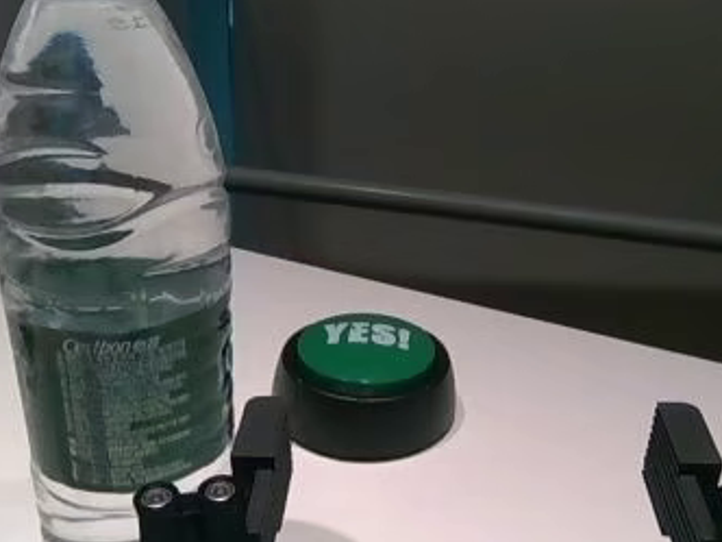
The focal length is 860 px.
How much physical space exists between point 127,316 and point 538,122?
0.714 metres

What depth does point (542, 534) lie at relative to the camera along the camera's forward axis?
0.337 metres

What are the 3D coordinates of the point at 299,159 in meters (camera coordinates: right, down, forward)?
(-0.070, -0.127, 1.007)

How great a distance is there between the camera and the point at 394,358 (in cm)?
39.1

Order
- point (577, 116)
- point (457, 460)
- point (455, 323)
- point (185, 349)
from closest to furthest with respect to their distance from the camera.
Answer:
point (185, 349) < point (457, 460) < point (455, 323) < point (577, 116)

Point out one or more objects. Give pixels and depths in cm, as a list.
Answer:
- low black button (364, 379): 37.6 cm

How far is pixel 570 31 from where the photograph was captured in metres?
0.837

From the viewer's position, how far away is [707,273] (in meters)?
0.879

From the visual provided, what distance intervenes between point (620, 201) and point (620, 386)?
1.603ft

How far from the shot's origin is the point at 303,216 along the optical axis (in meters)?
1.028

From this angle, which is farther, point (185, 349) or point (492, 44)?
point (492, 44)

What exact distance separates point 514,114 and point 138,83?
713 mm

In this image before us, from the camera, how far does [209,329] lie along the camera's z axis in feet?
0.834

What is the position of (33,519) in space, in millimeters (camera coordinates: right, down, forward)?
(-130, 99, 344)

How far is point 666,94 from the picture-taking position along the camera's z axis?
2.716 ft

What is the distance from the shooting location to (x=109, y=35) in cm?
21.7

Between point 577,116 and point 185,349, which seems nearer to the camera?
point 185,349

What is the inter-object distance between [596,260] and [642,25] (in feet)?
0.809
